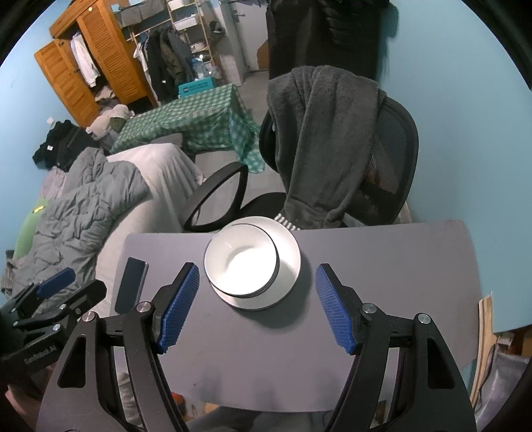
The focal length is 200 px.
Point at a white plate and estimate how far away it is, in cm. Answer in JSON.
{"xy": [289, 263], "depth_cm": 32.2}
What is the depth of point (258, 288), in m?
0.243
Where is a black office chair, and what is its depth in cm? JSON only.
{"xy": [382, 160], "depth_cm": 36.7}
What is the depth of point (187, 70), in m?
1.342
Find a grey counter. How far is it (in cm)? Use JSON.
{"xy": [366, 282], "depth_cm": 31.5}
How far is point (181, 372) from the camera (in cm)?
28.3
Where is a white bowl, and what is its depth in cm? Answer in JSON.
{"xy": [241, 263], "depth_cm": 26.3}
